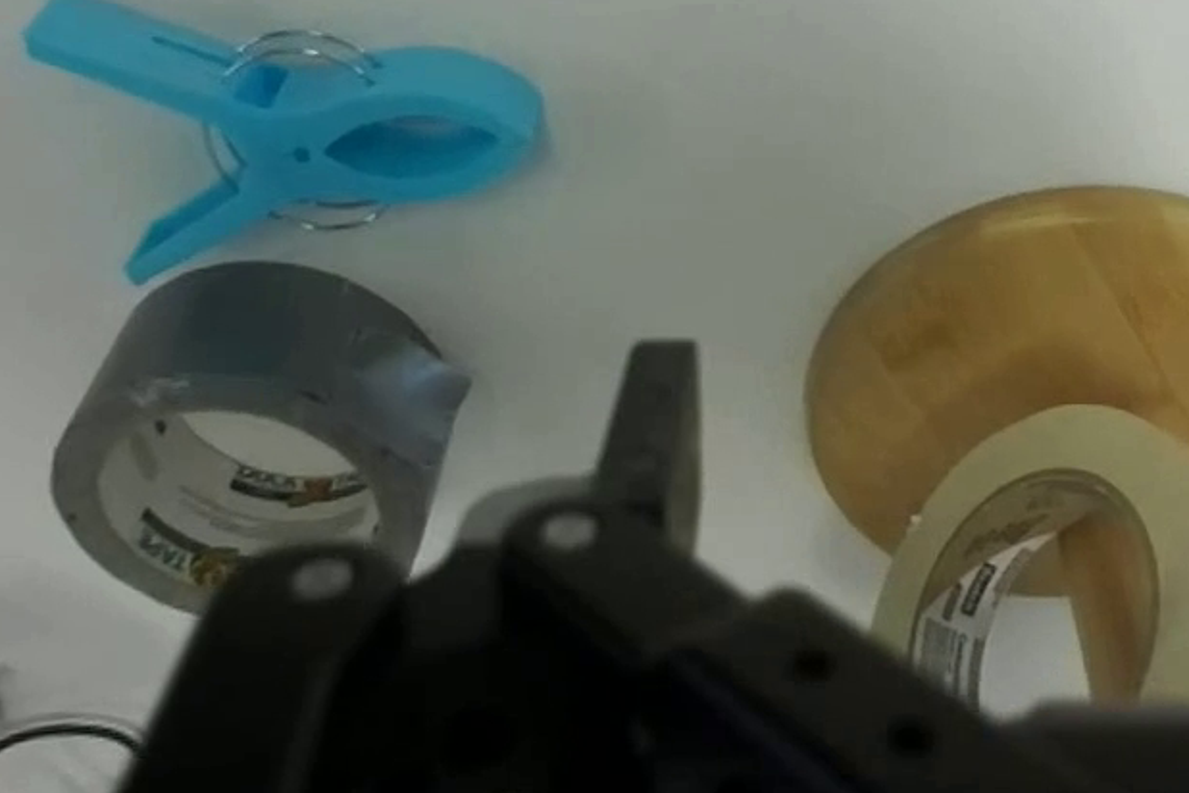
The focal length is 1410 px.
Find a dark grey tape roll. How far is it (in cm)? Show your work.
Position in the image: (260, 341)
Endpoints: (90, 387), (430, 500)
Size in pixels = sqrt((430 - 90)^2 + (500 - 387)^2) = 358 px
Real size: about 9.6 cm
Depth = focal length * real size / size in pixels = 1410 * 9.6 / 358 = 37.8 cm
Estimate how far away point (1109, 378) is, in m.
0.423
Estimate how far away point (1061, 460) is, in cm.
36.5
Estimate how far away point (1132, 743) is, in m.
0.094
